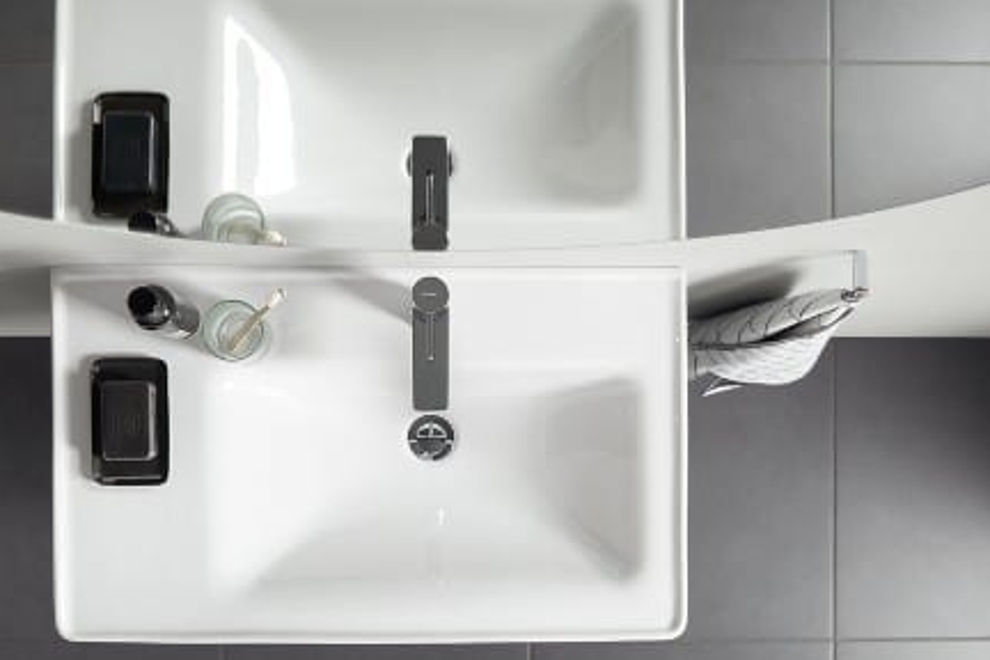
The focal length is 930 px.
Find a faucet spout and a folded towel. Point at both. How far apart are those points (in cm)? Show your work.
Faucet spout: pixel (431, 344), depth ≈ 108.9 cm
Folded towel: pixel (768, 340), depth ≈ 119.1 cm
Gap across the image ≈ 44.1 cm
Depth gap = 119.1 − 108.9 = 10.2 cm
Straight-line distance = √(gap across the image² + depth gap²) = √(44.1² + 10.2²) = 45.3 cm
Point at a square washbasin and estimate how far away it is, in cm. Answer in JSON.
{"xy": [351, 470], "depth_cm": 128.8}
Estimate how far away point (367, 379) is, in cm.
127.0
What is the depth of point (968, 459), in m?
1.820
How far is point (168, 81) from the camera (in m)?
1.299
